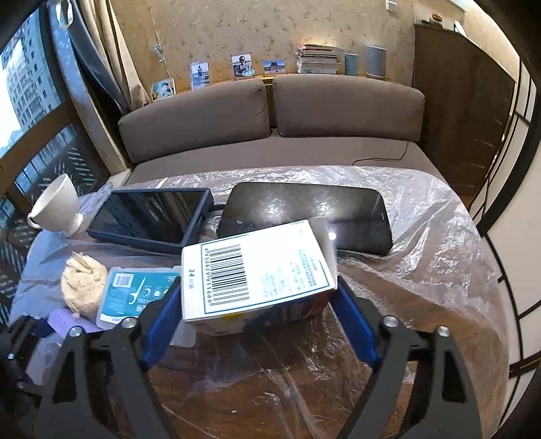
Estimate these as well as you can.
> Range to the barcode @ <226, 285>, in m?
0.099
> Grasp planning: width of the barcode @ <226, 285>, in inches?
0.8
